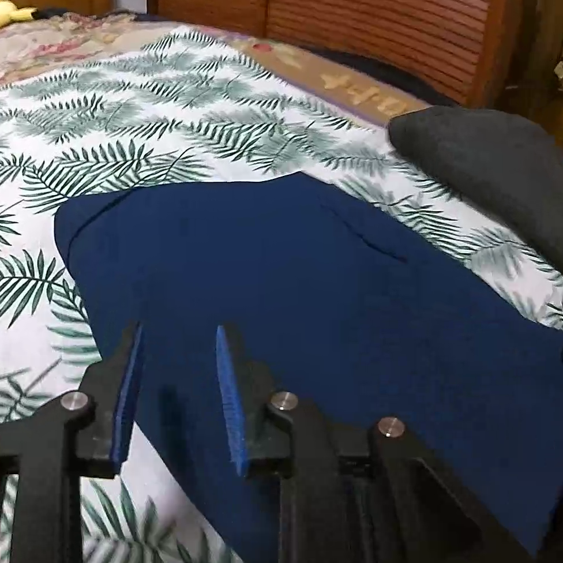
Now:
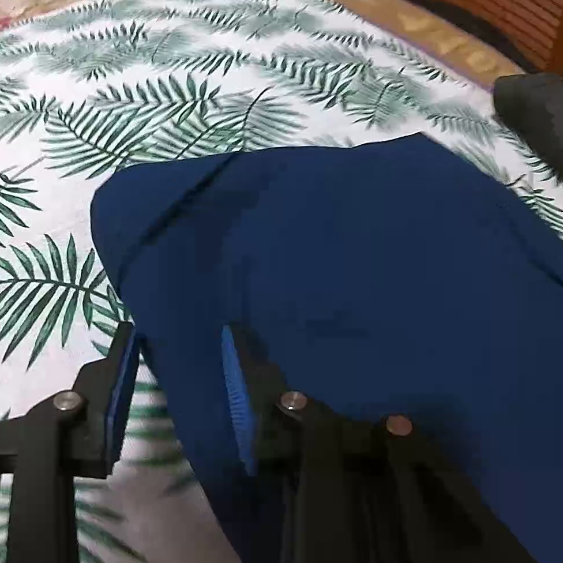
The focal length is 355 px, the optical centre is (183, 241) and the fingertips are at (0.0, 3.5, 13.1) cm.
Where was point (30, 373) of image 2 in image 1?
[11, 330]
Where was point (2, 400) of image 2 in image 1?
out of view
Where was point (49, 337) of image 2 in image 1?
[23, 309]
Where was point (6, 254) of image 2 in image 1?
out of view
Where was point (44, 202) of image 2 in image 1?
[23, 229]
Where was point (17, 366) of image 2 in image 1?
[1, 326]
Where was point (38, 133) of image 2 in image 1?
[18, 183]
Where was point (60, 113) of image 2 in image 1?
[34, 168]
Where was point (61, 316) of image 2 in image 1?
[32, 297]
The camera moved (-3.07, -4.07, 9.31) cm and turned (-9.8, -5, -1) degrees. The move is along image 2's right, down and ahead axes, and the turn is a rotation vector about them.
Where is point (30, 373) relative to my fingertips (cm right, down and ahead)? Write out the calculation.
Match in image 1: (11, 330)
Lens distortion: large, but it mostly cancels out here
Corrected for the turn = (11, 330) rotated by (9.8, 5, 1) degrees = (51, 263)
Shift in y = 263 - 373 = -110 px
Pixels from centre = 263 - 241 = 22 px
Depth = (focal length * move down - pixels from centre * move ahead) / shift = (355 * (-4.07) - 22 * 9.31) / (-110) = (-1444.85 - 204.82) / (-110) = -1649.67 / (-110) = 15.0 cm
Right of the camera ~ -7.3 cm
Down from the camera ~ 6.3 cm
Offset = (right, down, depth) - fingertips = (-7.3, 6.3, 15.0) - (0.0, 3.5, 13.1) = (-7.3, 2.8, 1.9) cm
If I closed now, would that point be between the fingertips? no
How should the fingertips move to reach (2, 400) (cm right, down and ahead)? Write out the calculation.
Match in image 1: out of view, so can't triangulate
Depth by eye ~ 13.7 cm
Right of the camera ~ -8.4 cm
Down from the camera ~ 7.4 cm
Offset = (right, down, depth) - fingertips = (-8.4, 7.4, 13.7) - (0.0, 3.5, 13.1) = (-8.4, 3.9, 0.6) cm
If I closed now, would that point be between the fingertips? no
